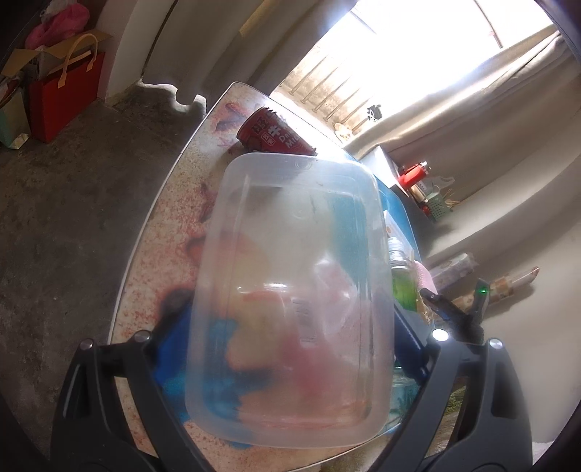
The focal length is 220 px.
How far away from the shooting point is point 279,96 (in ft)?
5.423

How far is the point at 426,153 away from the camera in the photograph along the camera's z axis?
1.141 metres

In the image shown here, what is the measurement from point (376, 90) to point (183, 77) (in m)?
1.722

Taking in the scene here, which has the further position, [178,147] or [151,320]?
[178,147]

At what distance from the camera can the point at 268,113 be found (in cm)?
24.1

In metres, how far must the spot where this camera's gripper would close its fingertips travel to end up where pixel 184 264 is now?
0.096

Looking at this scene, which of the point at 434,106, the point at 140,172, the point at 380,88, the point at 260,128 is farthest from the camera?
the point at 380,88

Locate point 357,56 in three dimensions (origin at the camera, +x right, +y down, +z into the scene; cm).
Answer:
(57.9, -155.8, 148.1)

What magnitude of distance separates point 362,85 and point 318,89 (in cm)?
42.7

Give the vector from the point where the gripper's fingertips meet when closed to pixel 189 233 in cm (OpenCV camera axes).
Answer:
(-9.1, -3.3, 5.2)

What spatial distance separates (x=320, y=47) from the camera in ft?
4.781

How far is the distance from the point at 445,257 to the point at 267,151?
156.5cm

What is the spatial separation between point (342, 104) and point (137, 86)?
1.817 meters

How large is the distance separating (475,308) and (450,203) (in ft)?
3.812

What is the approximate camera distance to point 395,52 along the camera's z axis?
4.447ft

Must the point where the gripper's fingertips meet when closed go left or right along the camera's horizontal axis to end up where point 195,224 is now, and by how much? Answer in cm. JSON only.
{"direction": "left", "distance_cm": 8.8}

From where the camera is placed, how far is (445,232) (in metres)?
1.305

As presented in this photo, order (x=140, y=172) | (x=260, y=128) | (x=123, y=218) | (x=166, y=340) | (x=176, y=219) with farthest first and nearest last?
1. (x=140, y=172)
2. (x=123, y=218)
3. (x=260, y=128)
4. (x=176, y=219)
5. (x=166, y=340)

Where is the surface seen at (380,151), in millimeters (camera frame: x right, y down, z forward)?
(509, -460, 1171)

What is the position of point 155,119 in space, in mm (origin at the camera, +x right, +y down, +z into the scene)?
(-605, -491, 759)

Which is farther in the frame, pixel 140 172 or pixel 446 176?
pixel 446 176

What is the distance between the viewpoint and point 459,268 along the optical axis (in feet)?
4.000

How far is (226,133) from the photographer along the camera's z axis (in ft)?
0.898

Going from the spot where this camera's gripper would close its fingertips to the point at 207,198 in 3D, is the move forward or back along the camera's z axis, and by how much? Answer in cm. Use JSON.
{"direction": "forward", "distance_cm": 8.1}

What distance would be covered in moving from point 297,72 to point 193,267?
2.154m

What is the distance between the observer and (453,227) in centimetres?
126.2
